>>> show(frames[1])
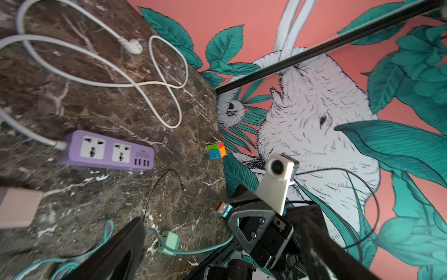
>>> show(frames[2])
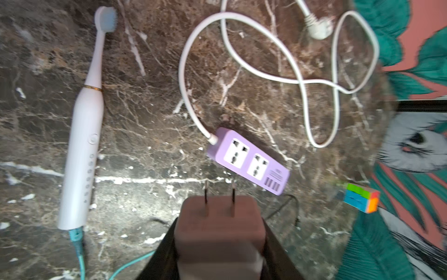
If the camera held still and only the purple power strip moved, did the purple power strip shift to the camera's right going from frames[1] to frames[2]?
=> yes
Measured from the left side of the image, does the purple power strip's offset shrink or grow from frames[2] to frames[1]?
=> shrink
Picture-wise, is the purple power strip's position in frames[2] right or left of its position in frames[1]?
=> right
